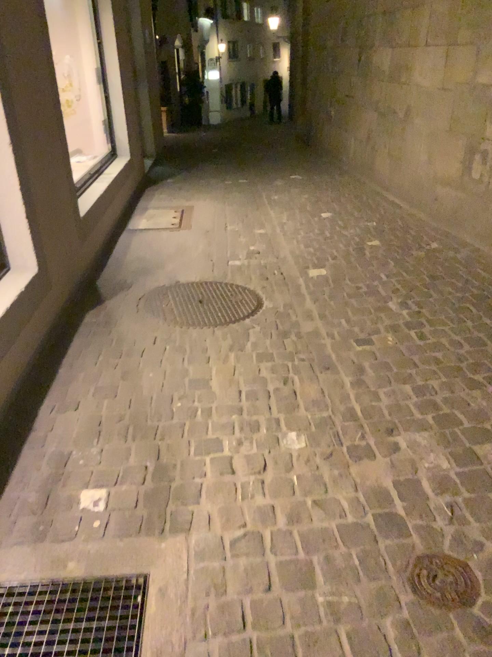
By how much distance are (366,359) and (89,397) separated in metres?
1.28

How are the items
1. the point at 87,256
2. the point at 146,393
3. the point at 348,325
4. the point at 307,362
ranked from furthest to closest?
the point at 87,256
the point at 348,325
the point at 307,362
the point at 146,393

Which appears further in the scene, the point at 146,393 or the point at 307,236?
the point at 307,236

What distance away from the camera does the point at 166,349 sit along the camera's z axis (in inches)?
107

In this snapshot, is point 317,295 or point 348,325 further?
point 317,295

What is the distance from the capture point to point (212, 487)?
6.12 feet

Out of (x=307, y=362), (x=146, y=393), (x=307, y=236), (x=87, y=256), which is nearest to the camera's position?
(x=146, y=393)

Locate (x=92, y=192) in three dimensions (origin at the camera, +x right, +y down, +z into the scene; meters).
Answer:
(-1.21, -1.02, 4.28)

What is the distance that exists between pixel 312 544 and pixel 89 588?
0.65 metres

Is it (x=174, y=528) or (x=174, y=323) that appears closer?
(x=174, y=528)

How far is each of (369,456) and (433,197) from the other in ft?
9.56

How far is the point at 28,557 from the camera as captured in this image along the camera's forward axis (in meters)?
1.62

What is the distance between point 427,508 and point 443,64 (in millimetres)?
3507

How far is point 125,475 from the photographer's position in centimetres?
193

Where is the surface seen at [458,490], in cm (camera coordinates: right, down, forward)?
(70, 56, 179)

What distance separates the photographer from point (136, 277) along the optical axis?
3648mm

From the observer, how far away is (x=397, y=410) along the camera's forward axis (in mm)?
2203

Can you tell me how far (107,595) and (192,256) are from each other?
2.80 m

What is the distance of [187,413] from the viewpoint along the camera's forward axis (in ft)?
7.40

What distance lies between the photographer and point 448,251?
12.3 feet

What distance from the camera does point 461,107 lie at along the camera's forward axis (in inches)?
151

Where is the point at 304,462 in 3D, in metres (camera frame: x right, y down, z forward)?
(0.22, 0.51, 1.96)

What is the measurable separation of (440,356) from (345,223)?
2303 mm
